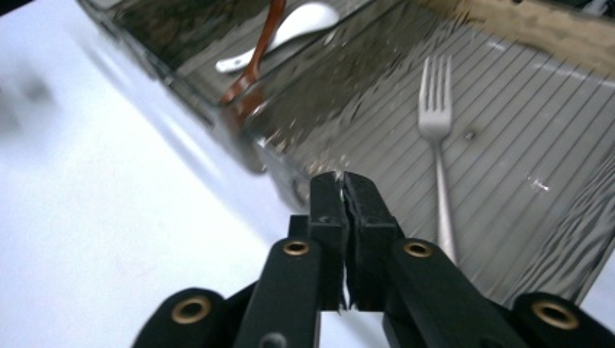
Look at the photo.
Q1. Guess how far the spot at pixel (x=511, y=26) is from the lens. (in cm) Roughly is fine. Just the number.
A1. 27

Q2. Where along the depth axis is the brown-red spoon at (x=254, y=65), counting from the camera, in cm? Roughly is fine. Just the number.
A2. 28

Q3. How far away does the silver fork at (x=437, y=122) sit from the point where this was shot, in cm? Roughly is fine. Just the number.
A3. 24

Q4. Which is farther away in this picture, the spot at pixel (x=167, y=195) or the spot at pixel (x=257, y=258)?
A4. spot at pixel (x=167, y=195)

Q5. Which sits in front relative to the camera, the spot at pixel (x=206, y=231) or the spot at pixel (x=153, y=139)?
A5. spot at pixel (x=206, y=231)

Q6. How much distance separates the camera from the spot at pixel (x=73, y=231), in cm? Roughly is fine. Just the number.
A6. 24

Q7. How far apart, point to point, are the spot at pixel (x=206, y=231) and the silver fork at (x=437, y=122), in cm? Roughly is fine. Just the number.
A7. 19

Q8. Where along the depth axis is the spot at pixel (x=392, y=147), counting from the camera, in cm? Roughly is fine. Just the number.
A8. 23

